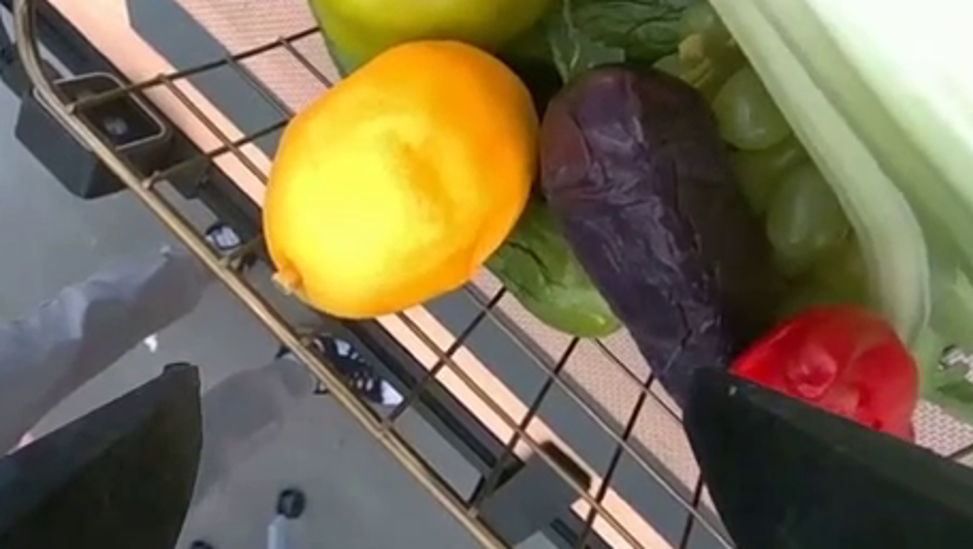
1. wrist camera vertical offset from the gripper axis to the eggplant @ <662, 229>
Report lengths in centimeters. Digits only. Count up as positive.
1.5
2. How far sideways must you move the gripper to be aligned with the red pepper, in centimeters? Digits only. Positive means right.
7.1
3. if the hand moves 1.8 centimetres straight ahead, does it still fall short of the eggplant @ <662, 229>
Yes
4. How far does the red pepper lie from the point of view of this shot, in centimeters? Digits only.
12.7
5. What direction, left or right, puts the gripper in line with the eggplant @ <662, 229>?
right
